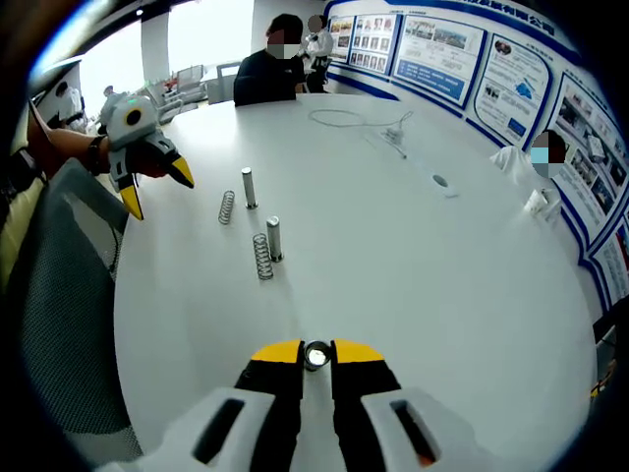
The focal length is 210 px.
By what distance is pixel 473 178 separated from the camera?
433mm

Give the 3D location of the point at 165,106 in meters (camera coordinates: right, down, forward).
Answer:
(-1.619, -1.445, 1.380)

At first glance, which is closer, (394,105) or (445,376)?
(445,376)

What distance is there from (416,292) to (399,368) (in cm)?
8.9

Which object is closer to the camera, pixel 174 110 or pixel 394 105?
pixel 394 105

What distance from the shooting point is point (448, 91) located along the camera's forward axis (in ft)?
4.668

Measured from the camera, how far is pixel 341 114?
1.831 ft

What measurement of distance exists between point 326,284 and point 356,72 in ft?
12.364

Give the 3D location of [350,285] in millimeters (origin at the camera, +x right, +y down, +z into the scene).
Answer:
(34, 45, 213)

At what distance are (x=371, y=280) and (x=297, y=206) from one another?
0.455 ft

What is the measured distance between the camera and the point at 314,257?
0.230 metres

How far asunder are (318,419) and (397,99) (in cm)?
306.7

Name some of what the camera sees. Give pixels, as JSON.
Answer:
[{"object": "mesh chair", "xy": [68, 324]}]

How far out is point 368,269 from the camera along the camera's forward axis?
227 mm

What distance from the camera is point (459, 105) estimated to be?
1401mm

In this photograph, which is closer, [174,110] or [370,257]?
[370,257]

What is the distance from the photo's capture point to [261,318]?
0.597ft

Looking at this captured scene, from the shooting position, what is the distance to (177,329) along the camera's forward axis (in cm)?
15.9
